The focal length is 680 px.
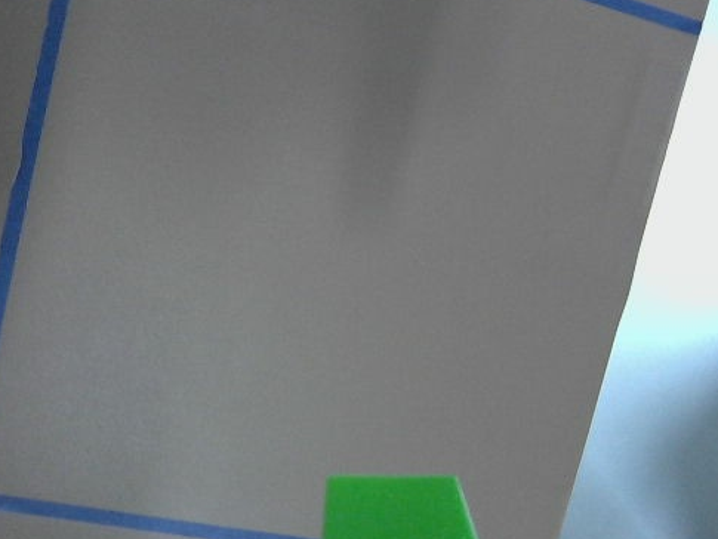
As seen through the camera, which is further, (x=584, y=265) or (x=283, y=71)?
(x=584, y=265)

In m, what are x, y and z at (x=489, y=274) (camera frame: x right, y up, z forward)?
(0.087, -0.003, 0.459)

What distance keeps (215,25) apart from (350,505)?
32.9 cm

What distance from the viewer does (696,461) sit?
146.4 centimetres

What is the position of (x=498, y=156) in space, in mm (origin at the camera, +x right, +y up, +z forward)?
(91, 74, 447)

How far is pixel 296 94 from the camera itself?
0.417 metres

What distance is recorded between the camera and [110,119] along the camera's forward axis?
0.398m

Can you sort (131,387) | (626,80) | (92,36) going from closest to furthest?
(92,36)
(131,387)
(626,80)

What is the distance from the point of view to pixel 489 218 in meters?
0.453

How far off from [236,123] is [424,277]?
0.511 feet

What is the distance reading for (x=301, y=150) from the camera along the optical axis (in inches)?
16.66

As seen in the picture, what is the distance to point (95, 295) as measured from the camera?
0.413m

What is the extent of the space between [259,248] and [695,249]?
1.210 metres

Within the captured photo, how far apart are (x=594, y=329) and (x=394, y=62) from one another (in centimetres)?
22.8

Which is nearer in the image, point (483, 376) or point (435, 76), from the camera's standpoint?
point (435, 76)

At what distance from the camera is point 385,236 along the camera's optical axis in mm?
442

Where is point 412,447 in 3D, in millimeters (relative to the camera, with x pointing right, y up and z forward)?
(36, -120, 470)

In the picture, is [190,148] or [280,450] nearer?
[190,148]

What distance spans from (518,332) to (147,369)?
24.5 centimetres

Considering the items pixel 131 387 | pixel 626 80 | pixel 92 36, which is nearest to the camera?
pixel 92 36

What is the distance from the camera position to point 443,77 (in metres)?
0.432

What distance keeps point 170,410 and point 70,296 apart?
94mm

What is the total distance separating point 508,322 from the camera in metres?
0.468
